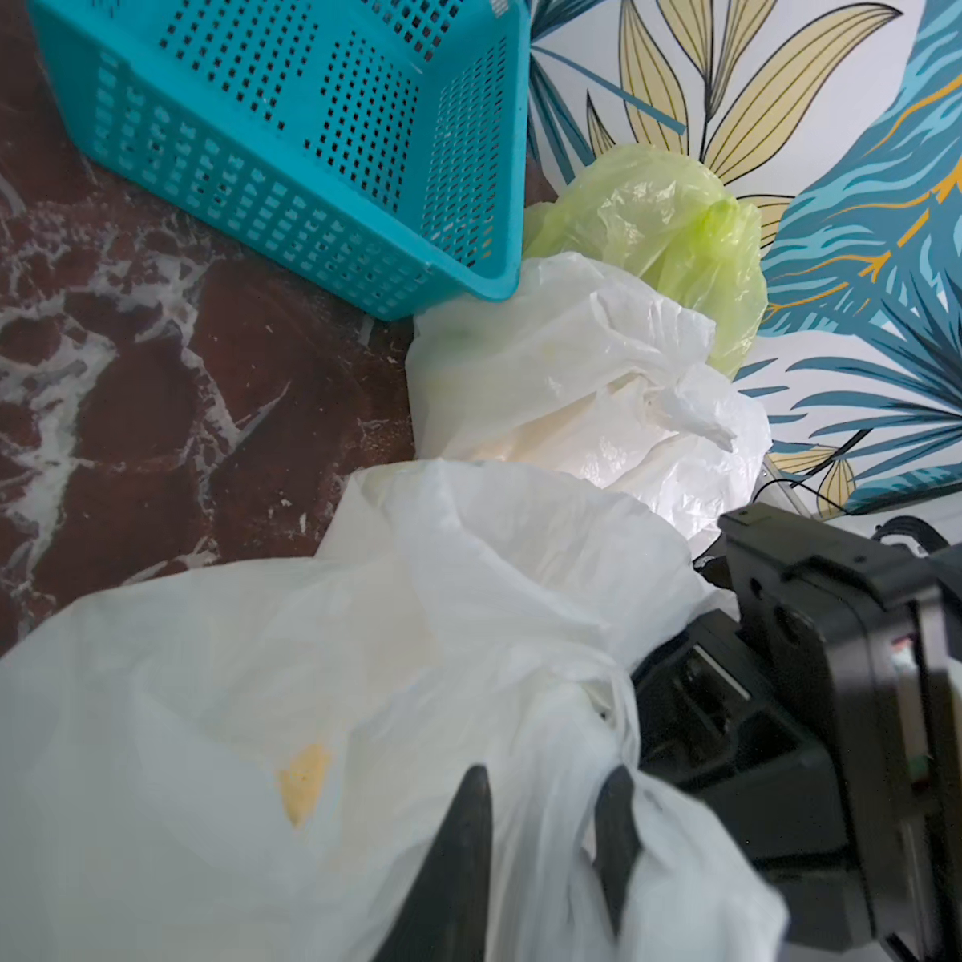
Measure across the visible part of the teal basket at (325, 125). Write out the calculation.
Physical span ≈ 25.2 cm
Opposite edges: (96, 160), (524, 160)
Span in the image = 524 - 96 = 428 px
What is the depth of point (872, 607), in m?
0.105
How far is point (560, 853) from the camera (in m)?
0.085
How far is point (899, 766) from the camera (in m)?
0.109
